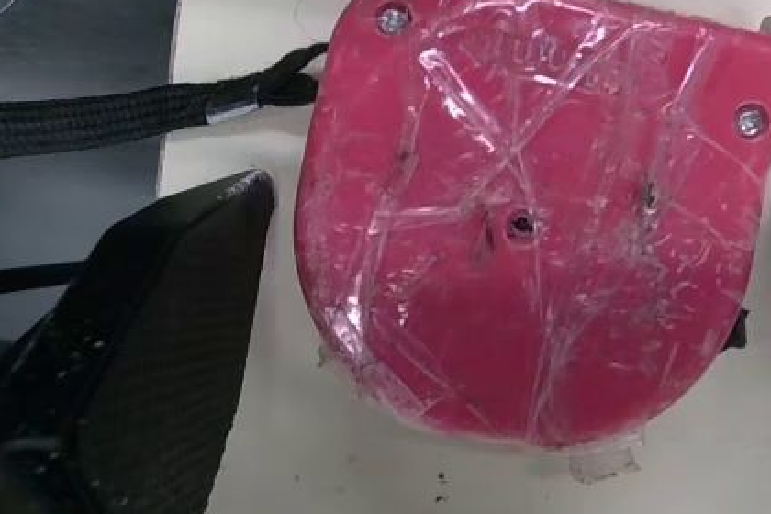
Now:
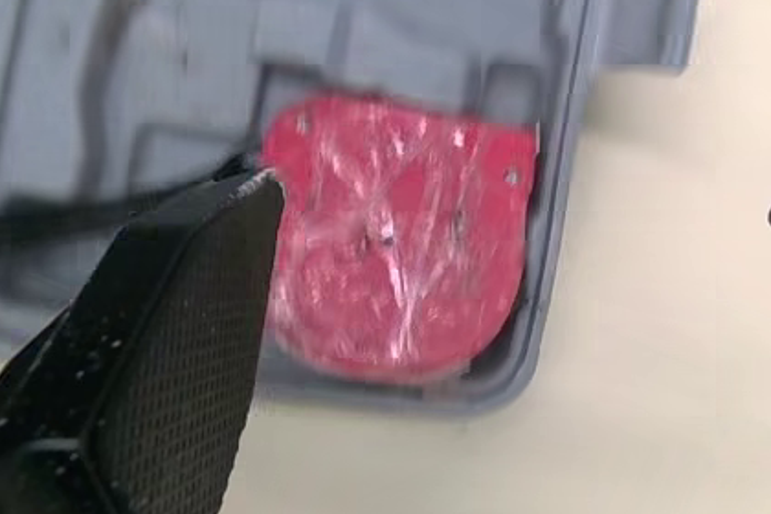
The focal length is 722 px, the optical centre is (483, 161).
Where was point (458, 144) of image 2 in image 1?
moved
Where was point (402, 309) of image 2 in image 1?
moved
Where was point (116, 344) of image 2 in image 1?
on the gripper
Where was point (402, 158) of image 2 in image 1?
moved
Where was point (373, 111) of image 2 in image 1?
moved
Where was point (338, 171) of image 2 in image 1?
moved
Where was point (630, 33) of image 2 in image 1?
out of view
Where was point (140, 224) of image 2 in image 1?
on the gripper
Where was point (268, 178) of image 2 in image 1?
on the gripper
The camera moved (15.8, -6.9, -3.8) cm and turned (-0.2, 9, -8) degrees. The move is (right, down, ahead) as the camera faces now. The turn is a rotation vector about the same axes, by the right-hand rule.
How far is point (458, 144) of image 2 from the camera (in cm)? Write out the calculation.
Match in image 1: it moved, so can't triangulate
Depth ≈ 15.3 cm
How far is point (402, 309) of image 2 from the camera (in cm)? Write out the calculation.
Match in image 1: it moved, so can't triangulate
Depth ≈ 14.8 cm
